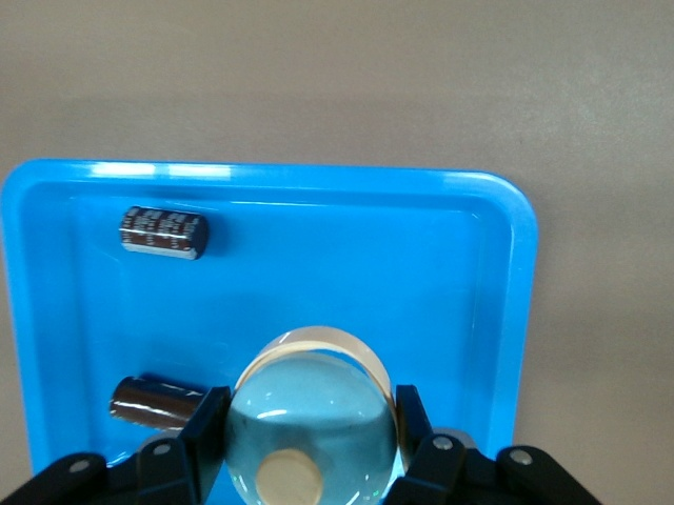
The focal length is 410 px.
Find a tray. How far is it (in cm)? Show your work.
Position in the image: (405, 258)
Edges: (13, 316), (529, 299)
Size in the image = sqrt((529 - 13)^2 + (316 - 299)^2) = 516 px
Real size ≈ 33.0 cm
Depth = focal length * real size / size in the image = 410 * 33.0 / 516 = 26.2 cm
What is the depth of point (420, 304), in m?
0.264
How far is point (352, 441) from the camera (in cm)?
12.1
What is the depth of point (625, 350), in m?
0.256
